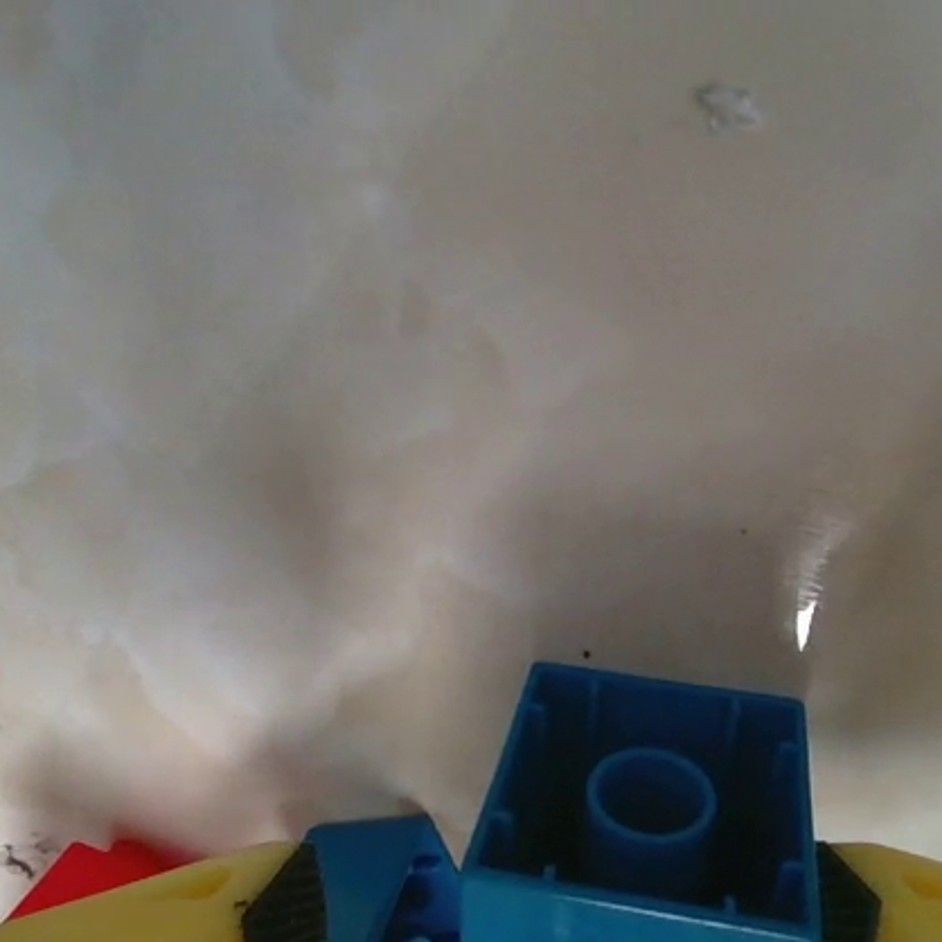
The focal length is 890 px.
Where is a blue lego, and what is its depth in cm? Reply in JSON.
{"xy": [643, 929], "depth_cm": 7.9}
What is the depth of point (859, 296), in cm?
7.8
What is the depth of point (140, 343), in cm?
9.4
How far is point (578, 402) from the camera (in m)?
0.09
